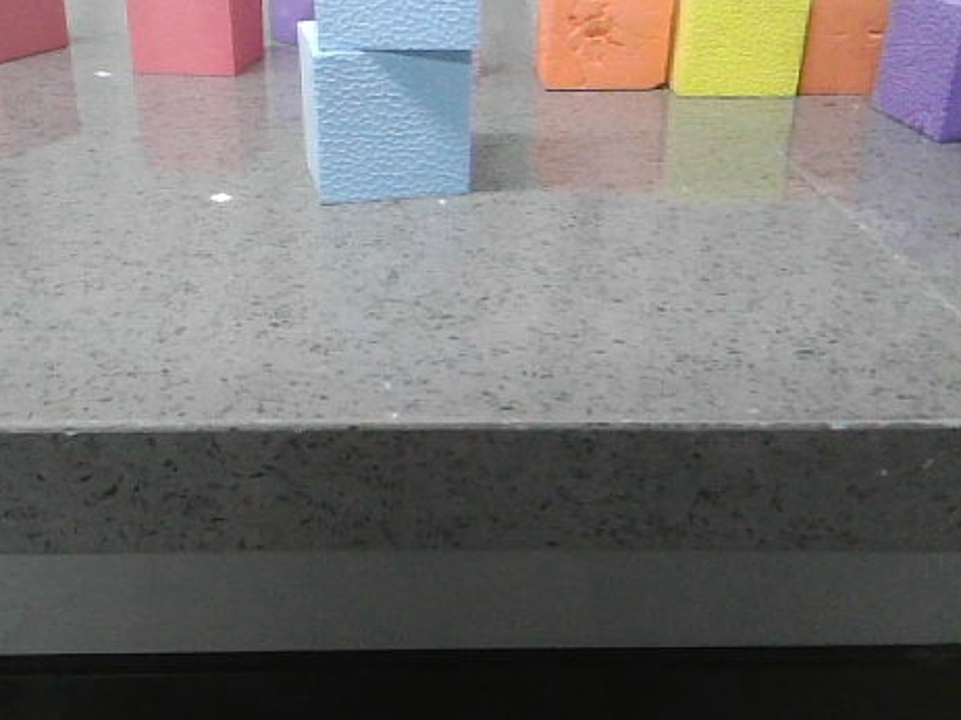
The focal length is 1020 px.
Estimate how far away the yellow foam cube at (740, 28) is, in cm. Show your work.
Actual size ≈ 6.7 cm
Endpoints: (672, 28), (808, 28)
Size in the image = 808 - 672 = 136 px
Depth = focal length · actual size / size in the image = 1020 · 6.7 / 136 = 50.2 cm
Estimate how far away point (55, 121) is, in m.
0.656
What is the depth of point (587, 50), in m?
0.535
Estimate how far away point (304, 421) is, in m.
0.256
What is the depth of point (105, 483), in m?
0.261
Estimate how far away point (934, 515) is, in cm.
26.4
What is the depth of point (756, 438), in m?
0.256
